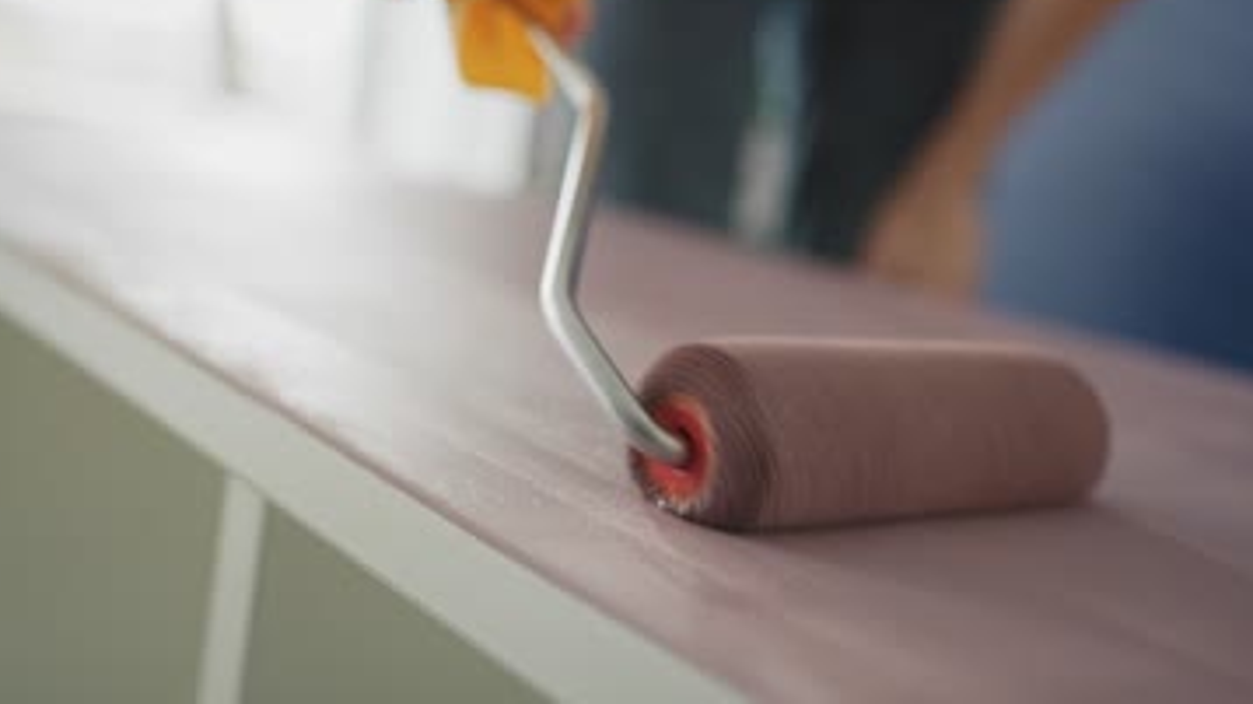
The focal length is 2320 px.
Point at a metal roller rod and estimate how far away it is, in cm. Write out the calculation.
Location: (575, 257)
Endpoints: (544, 33), (638, 450)
Span in pixels = sqrt((638 - 544)^2 + (450 - 33)^2) = 427 px
True span ≈ 9.6 cm
Depth = focal length * true span / span in pixels = 2320 * 9.6 / 427 = 52.2 cm
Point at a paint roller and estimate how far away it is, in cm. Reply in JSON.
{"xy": [768, 387], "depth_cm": 47.5}
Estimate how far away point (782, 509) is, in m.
0.47
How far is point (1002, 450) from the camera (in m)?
0.52
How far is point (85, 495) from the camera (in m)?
0.58
